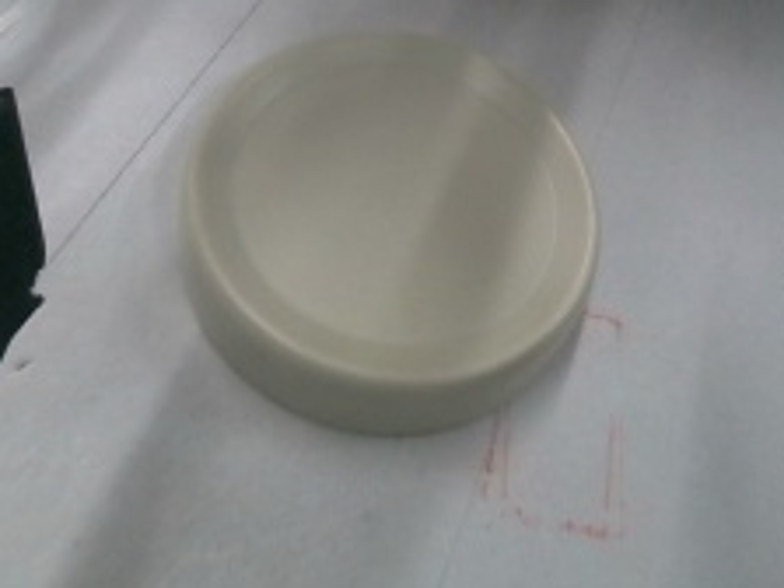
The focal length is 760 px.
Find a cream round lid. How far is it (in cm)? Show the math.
Position in the image: (390, 225)
Edges: (183, 234), (593, 234)
Apparent span = 593 − 183 = 410 px
True span ≈ 7.6 cm
Distance = focal length × true span ÷ apparent span = 760 × 7.6 ÷ 410 = 14.1 cm
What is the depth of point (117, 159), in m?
0.161
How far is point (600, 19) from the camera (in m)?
0.205
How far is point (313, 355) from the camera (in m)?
0.124
